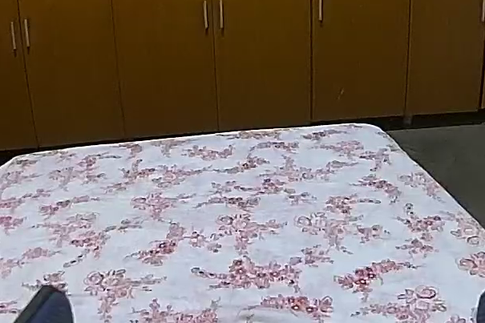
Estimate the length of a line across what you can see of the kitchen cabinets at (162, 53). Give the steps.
Real span ~ 37.2 cm
Endpoints: (117, 56), (213, 50)
Span in the image = sqrt((213 - 117)**2 + (56 - 50)**2) = 96 px
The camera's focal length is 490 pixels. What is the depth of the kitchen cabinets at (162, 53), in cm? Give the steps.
Distance from the camera = focal length * real span / span in the image = 490 * 37.2 / 96 = 189.9 cm
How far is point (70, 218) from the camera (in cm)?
50.0
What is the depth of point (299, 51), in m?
1.905
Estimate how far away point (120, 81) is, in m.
1.827
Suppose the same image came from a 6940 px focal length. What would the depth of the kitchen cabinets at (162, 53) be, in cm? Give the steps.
Distance from the camera = focal length * real span / span in the image = 6940 * 37.2 / 96 = 2689.3 cm
